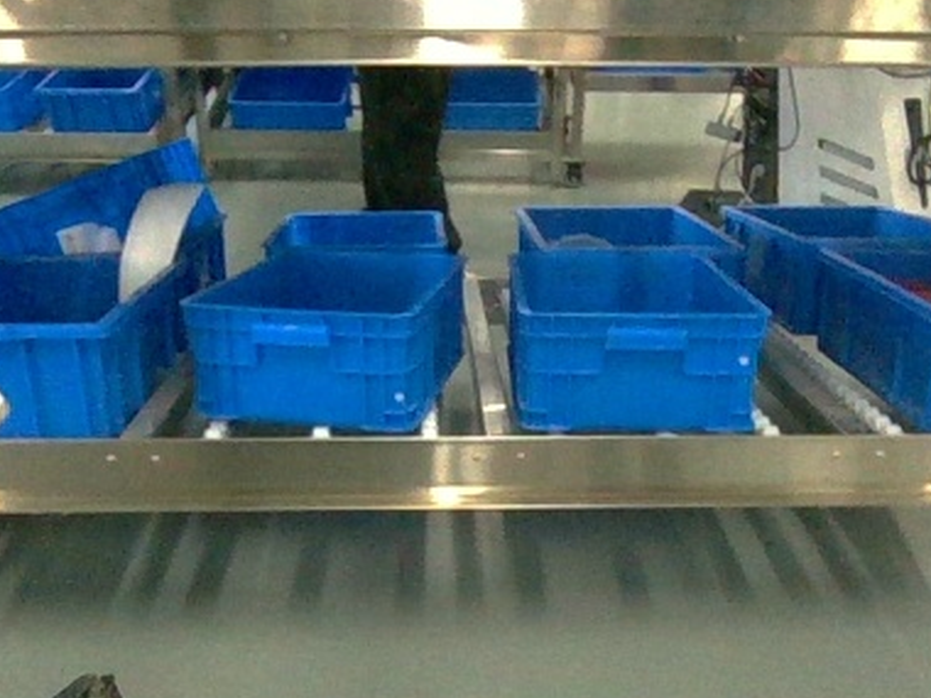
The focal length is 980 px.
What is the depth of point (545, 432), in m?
1.343
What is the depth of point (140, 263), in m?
1.612
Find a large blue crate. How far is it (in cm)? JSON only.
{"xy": [640, 341], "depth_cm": 127.2}
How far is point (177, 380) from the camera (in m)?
1.484
